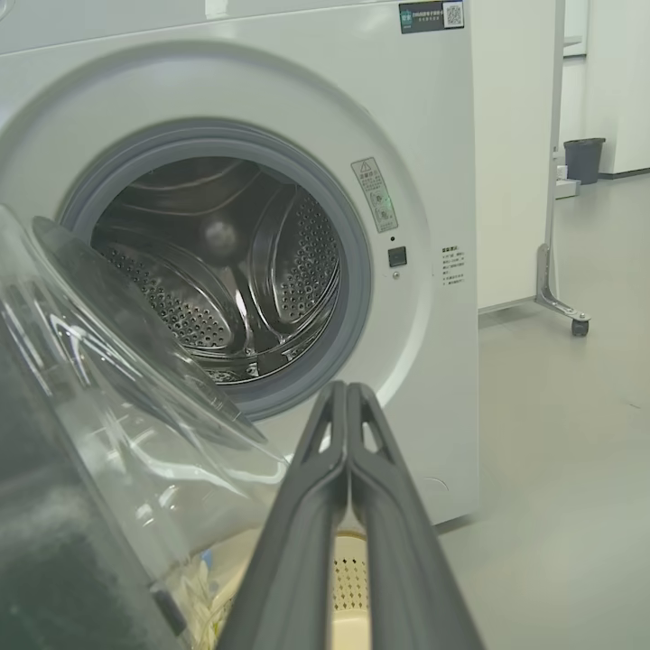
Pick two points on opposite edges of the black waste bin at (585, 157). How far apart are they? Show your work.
Real size ~ 29.1 cm
Edges: (585, 139), (585, 184)
Apparent size = 184 - 139 = 45 px
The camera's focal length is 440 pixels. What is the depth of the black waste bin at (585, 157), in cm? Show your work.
Distance from the camera = focal length * real size / apparent size = 440 * 29.1 / 45 = 284.5 cm
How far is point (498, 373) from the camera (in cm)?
112.9
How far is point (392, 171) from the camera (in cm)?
46.0
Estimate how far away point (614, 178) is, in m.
3.014
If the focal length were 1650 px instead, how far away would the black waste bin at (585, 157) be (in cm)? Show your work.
Distance from the camera = focal length * real size / apparent size = 1650 * 29.1 / 45 = 1067.0 cm
